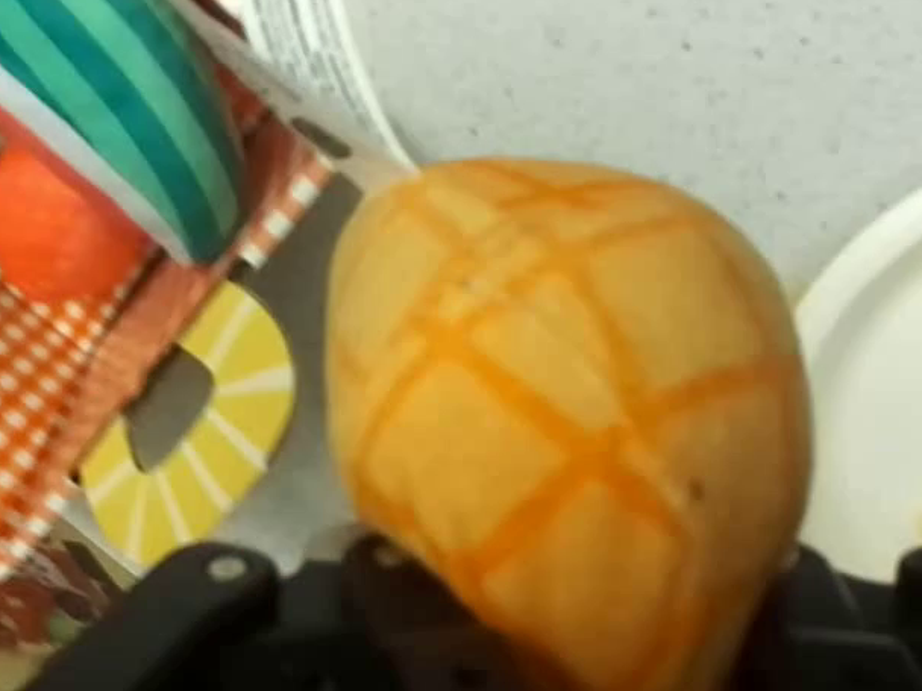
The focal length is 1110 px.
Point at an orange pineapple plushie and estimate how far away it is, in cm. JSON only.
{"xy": [566, 372], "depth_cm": 11.6}
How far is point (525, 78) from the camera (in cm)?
33.0
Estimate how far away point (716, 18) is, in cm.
31.2
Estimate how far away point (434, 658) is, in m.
0.100
